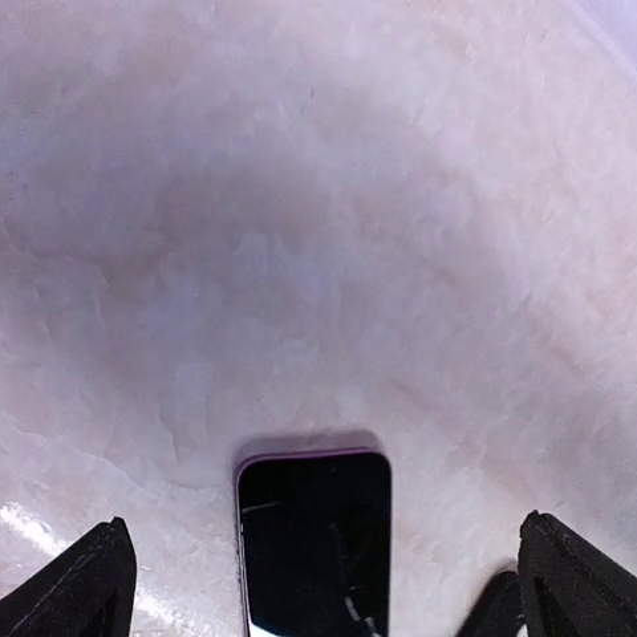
end effector approach distance the phone (cm) = 7
